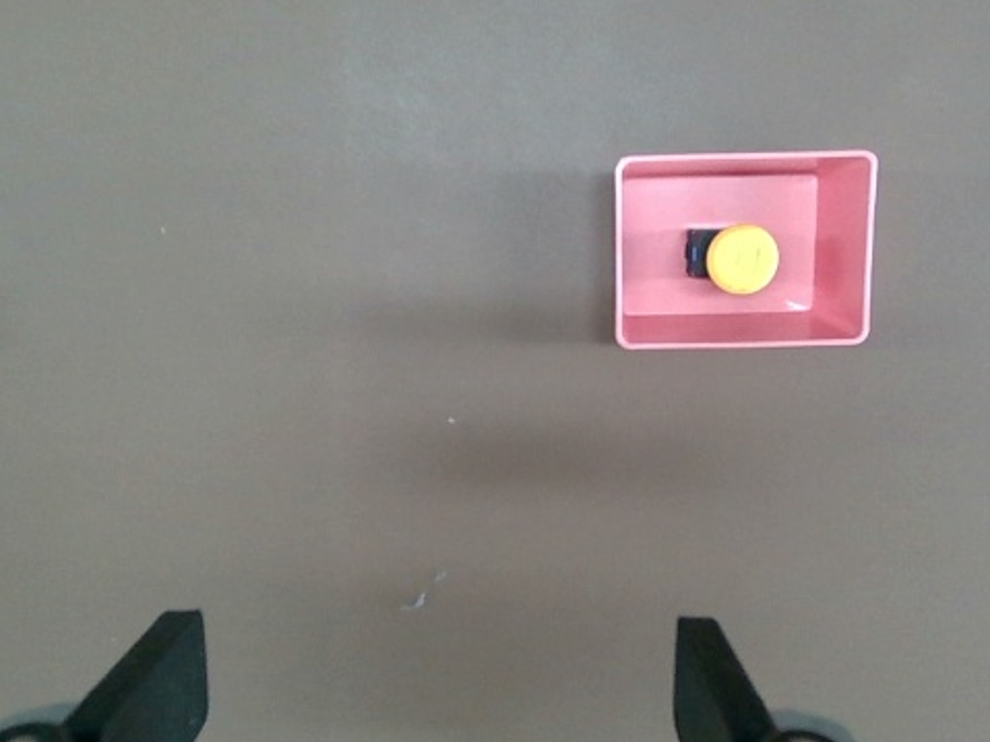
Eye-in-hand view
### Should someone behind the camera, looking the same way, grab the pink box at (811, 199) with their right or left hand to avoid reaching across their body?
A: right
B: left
A

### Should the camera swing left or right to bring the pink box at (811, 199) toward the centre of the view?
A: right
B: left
A

